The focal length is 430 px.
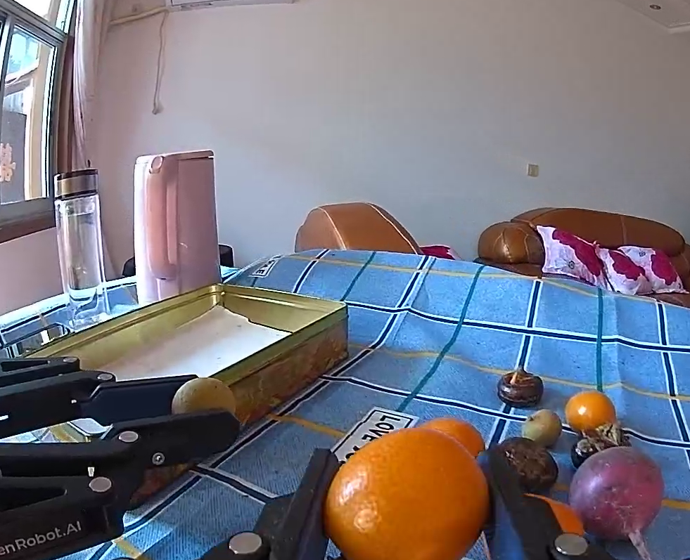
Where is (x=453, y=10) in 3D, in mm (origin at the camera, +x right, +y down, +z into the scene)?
(653, -1897, 2492)

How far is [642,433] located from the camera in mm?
255

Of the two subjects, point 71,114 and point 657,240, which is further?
point 657,240

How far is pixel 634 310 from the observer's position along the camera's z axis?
0.409 meters

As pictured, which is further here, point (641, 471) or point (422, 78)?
point (422, 78)

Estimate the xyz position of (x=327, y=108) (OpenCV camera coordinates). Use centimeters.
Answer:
(-13.3, -107.4, 255.3)

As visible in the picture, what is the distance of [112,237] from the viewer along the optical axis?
250.9 cm

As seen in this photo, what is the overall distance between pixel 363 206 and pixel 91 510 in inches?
66.61

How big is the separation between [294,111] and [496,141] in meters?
1.353

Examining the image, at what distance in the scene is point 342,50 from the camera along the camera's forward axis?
8.120ft

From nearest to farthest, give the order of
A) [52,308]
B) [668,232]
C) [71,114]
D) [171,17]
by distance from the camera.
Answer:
[52,308] < [71,114] < [171,17] < [668,232]

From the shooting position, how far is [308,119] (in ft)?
8.384

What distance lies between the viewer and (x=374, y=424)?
0.979 ft

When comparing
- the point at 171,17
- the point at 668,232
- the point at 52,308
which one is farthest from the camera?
the point at 668,232

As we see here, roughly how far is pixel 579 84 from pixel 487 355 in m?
3.232

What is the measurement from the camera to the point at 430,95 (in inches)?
103.13

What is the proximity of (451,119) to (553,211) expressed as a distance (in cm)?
93.6

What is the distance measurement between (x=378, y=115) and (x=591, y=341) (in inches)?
97.43

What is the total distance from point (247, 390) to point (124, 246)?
8.664 feet

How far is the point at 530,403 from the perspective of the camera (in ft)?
1.023

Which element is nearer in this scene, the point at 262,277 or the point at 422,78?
the point at 262,277

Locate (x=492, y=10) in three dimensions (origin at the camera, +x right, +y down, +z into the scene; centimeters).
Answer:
(94.5, -197.4, 252.0)

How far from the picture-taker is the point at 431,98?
2.625 m
